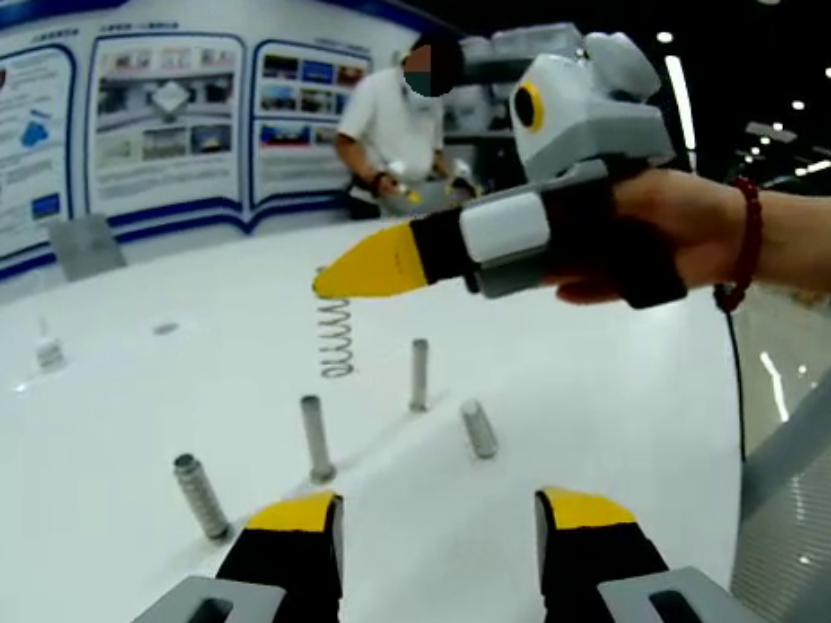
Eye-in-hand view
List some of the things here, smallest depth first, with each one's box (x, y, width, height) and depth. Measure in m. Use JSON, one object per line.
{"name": "metal cylinder", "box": [174, 454, 58, 86], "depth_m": 0.141}
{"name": "metal cylinder", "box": [302, 395, 34, 88], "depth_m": 0.214}
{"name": "metal cylinder", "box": [461, 400, 36, 60], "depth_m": 0.251}
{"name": "metal cylinder", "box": [409, 339, 20, 74], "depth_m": 0.275}

